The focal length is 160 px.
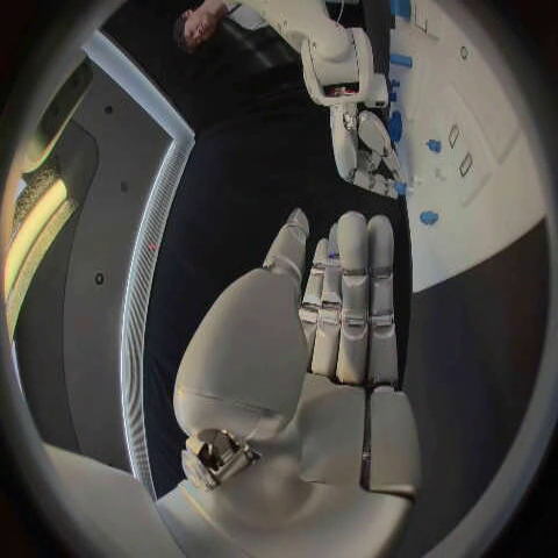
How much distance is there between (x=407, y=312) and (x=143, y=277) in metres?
1.68

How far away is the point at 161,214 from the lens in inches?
46.26

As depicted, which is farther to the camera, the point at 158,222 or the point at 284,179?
the point at 158,222

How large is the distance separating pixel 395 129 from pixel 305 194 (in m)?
0.48

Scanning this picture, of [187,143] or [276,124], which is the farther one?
[187,143]

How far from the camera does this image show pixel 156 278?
1.12m

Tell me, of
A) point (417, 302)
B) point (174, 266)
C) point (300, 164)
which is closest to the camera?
point (417, 302)

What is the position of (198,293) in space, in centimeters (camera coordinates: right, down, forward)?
(-50.4, 6.5, 84.6)

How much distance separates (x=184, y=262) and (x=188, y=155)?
112.5cm

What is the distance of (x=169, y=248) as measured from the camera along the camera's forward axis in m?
1.10

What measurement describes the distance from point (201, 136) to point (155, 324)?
1.58m

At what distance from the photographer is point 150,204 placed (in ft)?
3.58

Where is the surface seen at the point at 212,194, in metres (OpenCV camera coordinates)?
(-0.497, -0.477, 0.967)

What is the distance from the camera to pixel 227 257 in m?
0.79

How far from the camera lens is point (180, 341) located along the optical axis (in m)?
0.84

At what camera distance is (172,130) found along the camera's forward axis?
1.14 metres

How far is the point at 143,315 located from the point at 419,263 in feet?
5.58

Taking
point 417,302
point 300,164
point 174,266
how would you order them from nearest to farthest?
point 417,302
point 300,164
point 174,266

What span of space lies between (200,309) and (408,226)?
94.5 centimetres

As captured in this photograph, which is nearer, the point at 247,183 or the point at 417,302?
the point at 417,302

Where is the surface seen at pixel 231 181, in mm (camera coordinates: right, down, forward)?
(-330, -506, 902)

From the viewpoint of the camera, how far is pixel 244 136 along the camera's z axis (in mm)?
953

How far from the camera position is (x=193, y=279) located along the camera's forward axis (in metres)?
0.89
